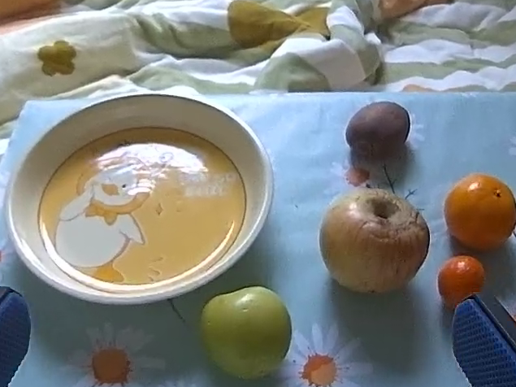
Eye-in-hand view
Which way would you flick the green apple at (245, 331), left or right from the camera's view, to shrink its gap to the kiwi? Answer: right
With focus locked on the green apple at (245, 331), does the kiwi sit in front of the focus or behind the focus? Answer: behind the focus
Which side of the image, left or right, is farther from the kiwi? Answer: left
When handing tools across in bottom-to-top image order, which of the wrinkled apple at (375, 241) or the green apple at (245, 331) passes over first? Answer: the green apple
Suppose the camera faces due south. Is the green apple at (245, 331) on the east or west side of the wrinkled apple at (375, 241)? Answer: east
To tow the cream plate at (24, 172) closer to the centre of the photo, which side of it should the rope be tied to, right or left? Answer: right
